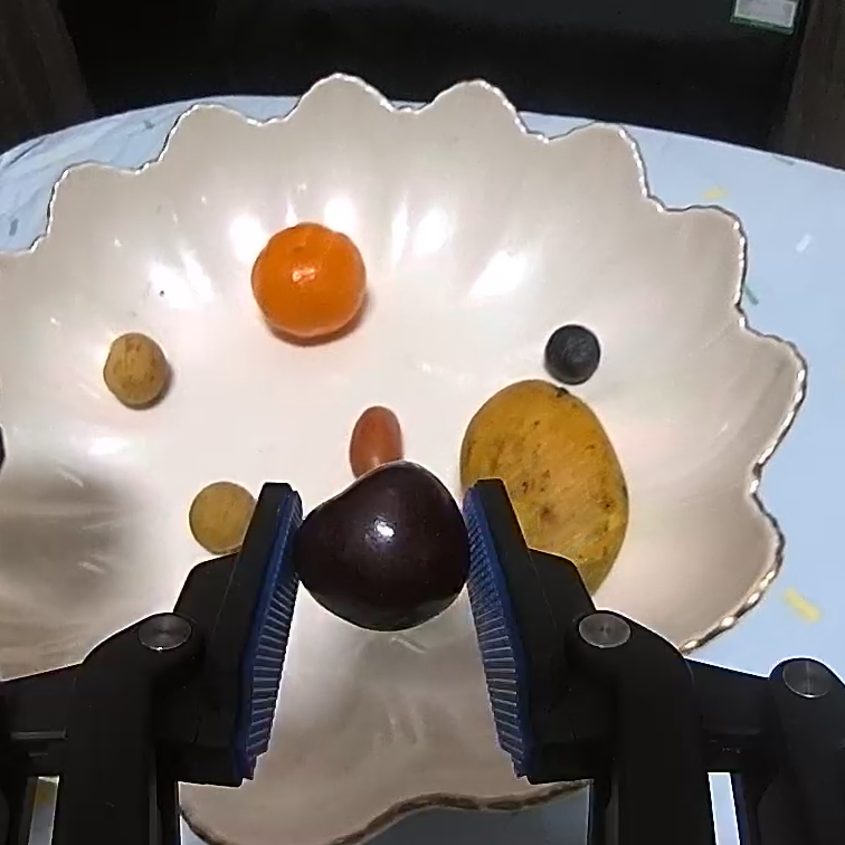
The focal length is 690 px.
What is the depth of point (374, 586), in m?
0.099
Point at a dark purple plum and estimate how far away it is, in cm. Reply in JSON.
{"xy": [383, 546], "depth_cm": 10.1}
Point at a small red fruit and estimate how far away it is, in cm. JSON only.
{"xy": [374, 434], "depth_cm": 22.3}
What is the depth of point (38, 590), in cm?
18.3
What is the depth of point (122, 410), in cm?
25.5
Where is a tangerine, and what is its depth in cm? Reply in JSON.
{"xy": [309, 283], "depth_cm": 25.4}
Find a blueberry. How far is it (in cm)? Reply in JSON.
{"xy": [571, 354], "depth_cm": 24.1}
